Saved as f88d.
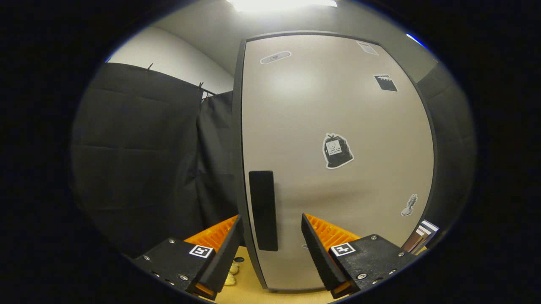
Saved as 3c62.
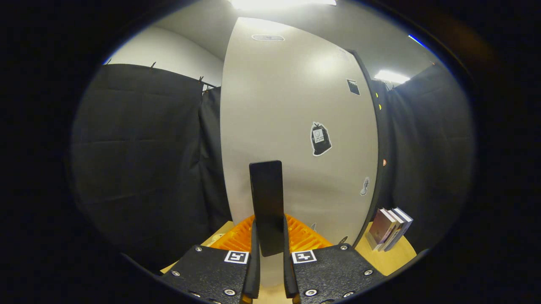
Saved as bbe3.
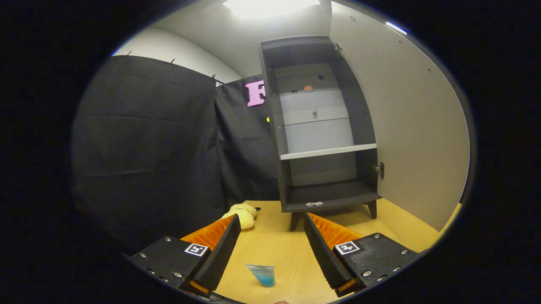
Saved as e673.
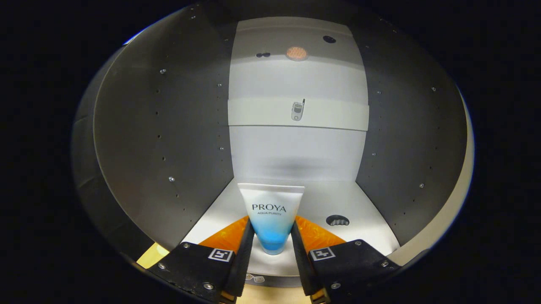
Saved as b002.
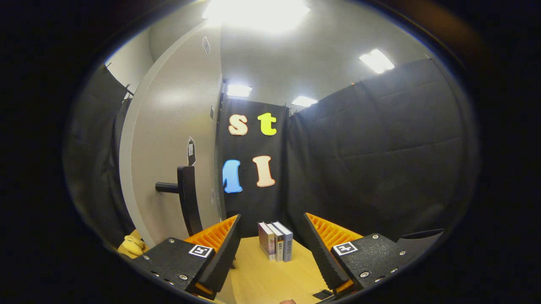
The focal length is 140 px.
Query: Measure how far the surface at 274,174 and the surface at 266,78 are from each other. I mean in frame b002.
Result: 187.9 cm
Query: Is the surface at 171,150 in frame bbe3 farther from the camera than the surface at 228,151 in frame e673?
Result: Yes
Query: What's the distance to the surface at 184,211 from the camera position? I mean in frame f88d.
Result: 76.6 cm
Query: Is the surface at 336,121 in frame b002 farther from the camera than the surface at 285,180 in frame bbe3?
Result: Yes
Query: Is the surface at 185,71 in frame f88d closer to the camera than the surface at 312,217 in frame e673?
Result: No
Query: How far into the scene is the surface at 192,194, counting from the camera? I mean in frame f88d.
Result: 86.2 cm
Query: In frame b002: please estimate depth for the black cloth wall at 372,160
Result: 58.6 cm
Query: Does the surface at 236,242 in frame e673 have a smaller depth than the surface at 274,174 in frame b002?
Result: Yes
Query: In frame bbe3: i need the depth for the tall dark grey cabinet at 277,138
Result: 43.4 cm
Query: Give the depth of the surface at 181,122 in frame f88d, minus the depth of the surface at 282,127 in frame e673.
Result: 59.0 cm
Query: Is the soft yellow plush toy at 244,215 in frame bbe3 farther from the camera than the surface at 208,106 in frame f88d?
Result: No
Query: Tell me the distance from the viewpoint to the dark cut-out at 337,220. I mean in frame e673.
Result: 20.5 cm
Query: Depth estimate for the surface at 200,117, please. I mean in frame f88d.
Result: 105.3 cm
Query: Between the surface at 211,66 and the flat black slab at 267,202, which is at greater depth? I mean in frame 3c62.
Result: The surface at 211,66
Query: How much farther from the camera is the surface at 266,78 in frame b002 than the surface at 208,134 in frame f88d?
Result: 94.6 cm
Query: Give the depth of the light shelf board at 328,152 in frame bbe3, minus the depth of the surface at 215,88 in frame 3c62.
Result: -78.2 cm
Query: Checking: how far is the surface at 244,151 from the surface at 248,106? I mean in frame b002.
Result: 50.4 cm
